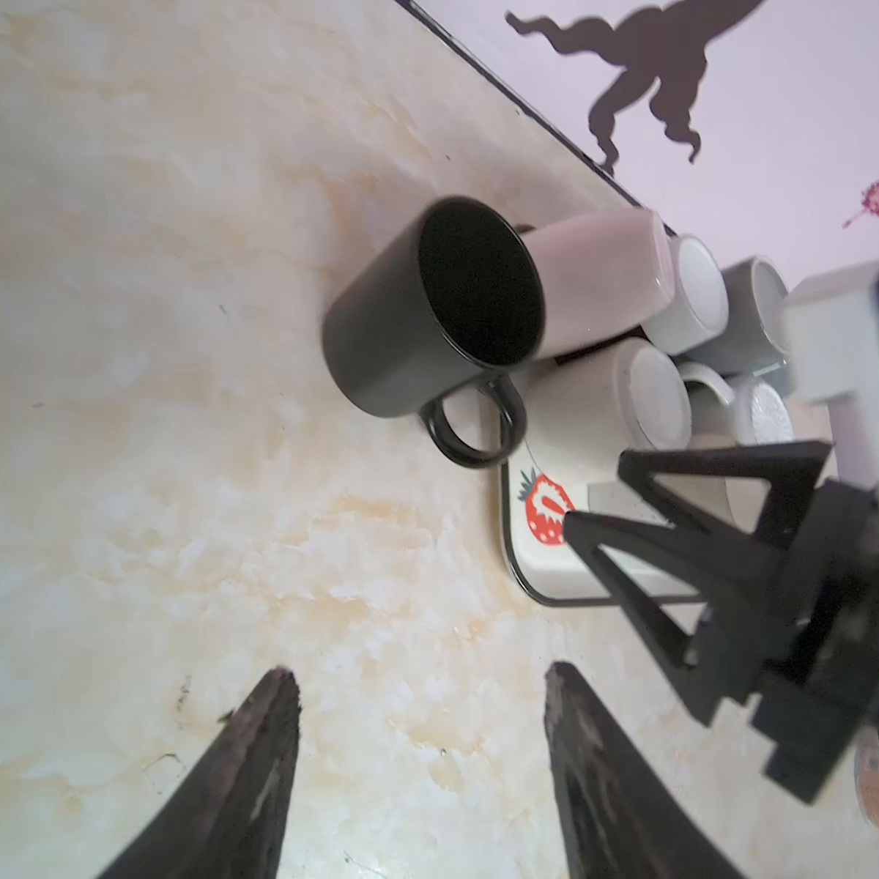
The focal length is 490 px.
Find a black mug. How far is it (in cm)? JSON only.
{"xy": [435, 321], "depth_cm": 20.5}
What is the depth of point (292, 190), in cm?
29.1
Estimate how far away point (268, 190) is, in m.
0.282
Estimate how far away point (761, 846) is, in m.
0.423
